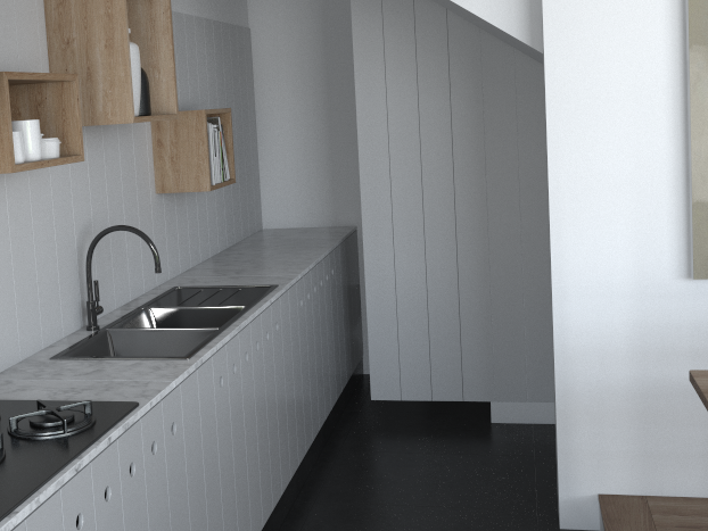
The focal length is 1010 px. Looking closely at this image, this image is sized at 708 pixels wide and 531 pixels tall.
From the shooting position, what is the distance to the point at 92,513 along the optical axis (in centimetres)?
221

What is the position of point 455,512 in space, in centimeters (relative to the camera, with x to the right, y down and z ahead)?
(39, 96, 405)

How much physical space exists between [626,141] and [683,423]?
3.36 feet

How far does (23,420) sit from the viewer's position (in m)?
2.39

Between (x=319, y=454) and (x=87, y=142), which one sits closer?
(x=87, y=142)

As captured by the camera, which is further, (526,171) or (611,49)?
(526,171)

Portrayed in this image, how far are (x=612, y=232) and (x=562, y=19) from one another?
2.53 feet

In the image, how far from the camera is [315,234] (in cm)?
562

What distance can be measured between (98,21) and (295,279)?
1.50 metres

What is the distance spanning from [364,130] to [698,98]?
1829 mm

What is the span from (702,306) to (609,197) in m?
0.49

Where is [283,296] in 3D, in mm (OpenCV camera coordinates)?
(-282, 123, 4054)

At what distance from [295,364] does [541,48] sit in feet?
5.26

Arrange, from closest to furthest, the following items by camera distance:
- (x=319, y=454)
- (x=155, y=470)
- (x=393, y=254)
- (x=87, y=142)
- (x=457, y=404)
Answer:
1. (x=155, y=470)
2. (x=87, y=142)
3. (x=319, y=454)
4. (x=393, y=254)
5. (x=457, y=404)

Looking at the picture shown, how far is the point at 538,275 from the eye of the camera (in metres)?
4.93

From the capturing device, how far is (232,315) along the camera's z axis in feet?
12.3

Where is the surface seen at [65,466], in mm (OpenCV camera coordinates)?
(-610, 428, 2113)

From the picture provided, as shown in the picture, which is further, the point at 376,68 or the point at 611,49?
the point at 376,68

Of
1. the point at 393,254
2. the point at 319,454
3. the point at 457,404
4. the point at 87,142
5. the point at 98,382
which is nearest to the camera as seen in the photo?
the point at 98,382

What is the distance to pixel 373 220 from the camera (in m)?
5.01

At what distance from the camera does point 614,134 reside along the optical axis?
3.60 metres

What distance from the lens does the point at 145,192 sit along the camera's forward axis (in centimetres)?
409

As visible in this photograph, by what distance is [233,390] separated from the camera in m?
3.32
